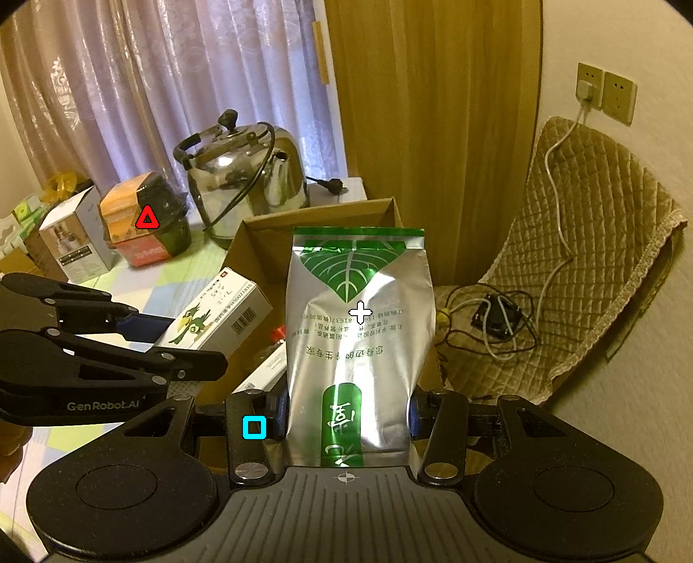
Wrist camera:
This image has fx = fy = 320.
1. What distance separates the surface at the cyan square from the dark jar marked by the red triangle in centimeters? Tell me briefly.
About 59.2 cm.
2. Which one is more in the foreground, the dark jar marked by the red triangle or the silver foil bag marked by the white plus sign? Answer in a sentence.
That's the silver foil bag.
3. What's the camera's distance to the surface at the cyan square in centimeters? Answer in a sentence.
It's about 7.5 cm away.
